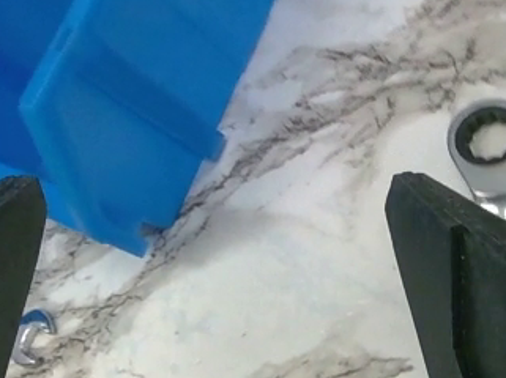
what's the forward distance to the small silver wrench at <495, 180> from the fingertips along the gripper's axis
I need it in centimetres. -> around 4.7 cm
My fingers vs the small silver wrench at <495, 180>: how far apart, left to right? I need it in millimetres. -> right 103 mm
